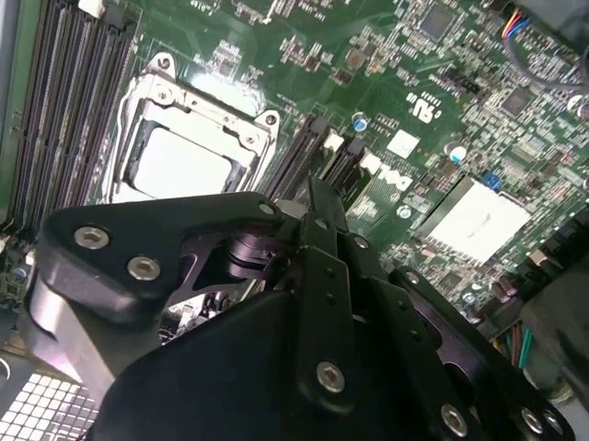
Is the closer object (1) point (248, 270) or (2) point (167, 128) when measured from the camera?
(1) point (248, 270)

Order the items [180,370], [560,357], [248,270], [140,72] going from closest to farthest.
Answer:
[180,370] < [248,270] < [140,72] < [560,357]

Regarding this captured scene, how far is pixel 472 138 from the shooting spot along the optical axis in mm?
189

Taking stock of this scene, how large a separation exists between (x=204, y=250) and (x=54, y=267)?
39 millimetres

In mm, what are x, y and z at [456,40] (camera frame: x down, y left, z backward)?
(-81, -75, -164)

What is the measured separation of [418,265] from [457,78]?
114 millimetres

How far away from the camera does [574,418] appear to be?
0.641 feet

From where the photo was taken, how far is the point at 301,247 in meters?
0.109

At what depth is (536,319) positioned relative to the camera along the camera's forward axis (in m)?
0.208

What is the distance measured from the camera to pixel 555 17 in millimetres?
159

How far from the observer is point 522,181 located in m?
0.202

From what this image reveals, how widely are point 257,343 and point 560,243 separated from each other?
0.730 feet

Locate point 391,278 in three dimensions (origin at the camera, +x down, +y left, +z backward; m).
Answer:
(0.021, -0.033, -0.123)

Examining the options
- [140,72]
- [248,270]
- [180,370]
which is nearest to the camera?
[180,370]

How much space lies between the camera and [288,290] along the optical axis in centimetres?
9.3

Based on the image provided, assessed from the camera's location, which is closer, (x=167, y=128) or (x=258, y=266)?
(x=258, y=266)

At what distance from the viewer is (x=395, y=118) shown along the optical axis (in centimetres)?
18.3

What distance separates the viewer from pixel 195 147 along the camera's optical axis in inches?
7.22

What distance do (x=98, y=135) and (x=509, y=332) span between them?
0.271m

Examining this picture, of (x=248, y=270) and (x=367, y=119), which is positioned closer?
(x=248, y=270)

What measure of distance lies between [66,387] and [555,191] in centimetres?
32.6

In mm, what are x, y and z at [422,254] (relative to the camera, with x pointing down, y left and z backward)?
(23, -81, -228)

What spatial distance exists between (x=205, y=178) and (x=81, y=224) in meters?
0.120
